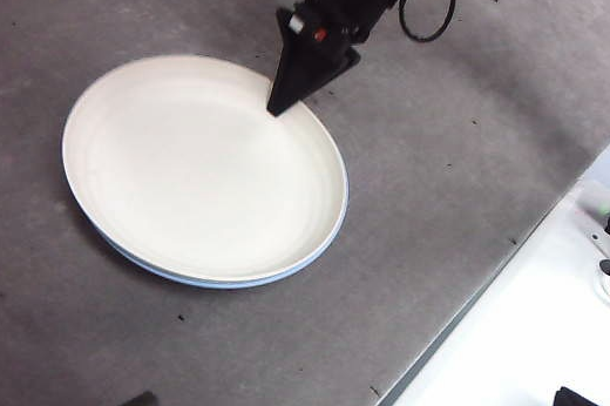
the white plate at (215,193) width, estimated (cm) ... 22.6
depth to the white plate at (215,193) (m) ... 0.447
